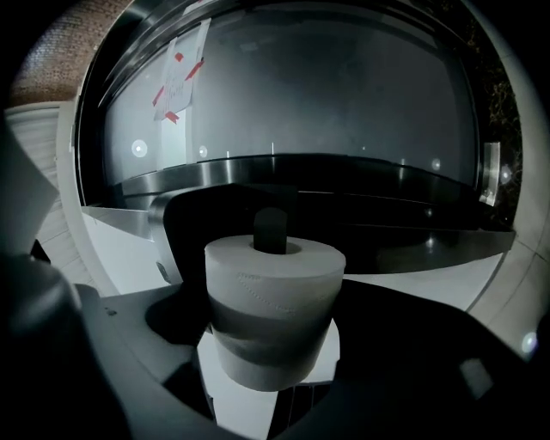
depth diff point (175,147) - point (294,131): 8.1 cm
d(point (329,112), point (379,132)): 14.4 cm
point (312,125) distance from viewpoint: 28.6 cm
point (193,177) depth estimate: 39.7 cm
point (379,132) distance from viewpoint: 25.0 cm
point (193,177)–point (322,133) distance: 42.6 cm
